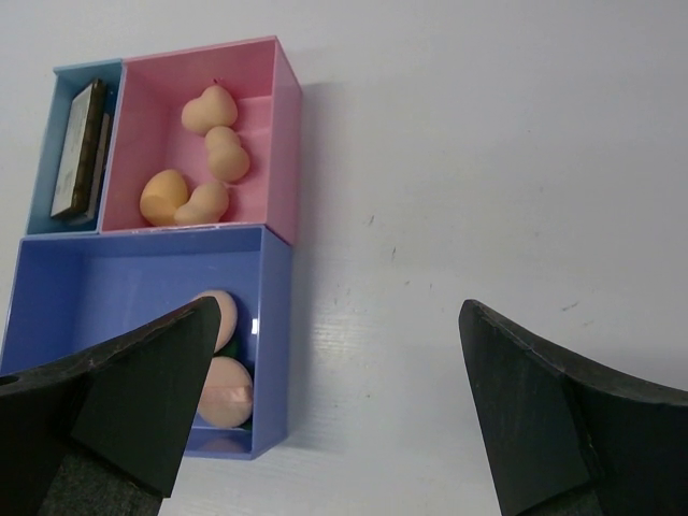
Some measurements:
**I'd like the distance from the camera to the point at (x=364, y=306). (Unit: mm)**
approx. 362 millimeters

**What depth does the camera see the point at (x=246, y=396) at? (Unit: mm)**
approx. 331 millimeters

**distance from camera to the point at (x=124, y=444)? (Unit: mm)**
approx. 90 millimeters

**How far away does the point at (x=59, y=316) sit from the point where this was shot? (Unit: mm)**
approx. 396 millimeters

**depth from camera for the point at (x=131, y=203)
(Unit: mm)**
approx. 389 millimeters

